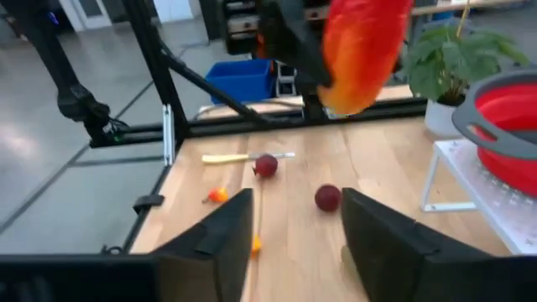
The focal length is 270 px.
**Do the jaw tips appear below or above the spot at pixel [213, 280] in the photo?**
above

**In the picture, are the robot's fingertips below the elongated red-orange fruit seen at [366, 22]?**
yes

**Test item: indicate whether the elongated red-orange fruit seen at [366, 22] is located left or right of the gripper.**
right

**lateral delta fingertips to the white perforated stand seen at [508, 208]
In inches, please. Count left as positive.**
-9.5

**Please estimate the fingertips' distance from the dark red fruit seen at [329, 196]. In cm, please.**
37.0

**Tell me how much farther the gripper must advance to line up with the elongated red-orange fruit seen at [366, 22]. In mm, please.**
83

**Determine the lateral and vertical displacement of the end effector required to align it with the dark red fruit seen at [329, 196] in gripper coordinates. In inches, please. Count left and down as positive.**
[-3.6, 7.0]

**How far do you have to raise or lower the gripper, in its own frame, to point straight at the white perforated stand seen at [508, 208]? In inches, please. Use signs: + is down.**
3.9

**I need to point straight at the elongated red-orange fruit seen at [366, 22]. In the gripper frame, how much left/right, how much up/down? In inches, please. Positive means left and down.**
[-1.9, -2.8]

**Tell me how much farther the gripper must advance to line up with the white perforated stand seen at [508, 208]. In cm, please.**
14.7

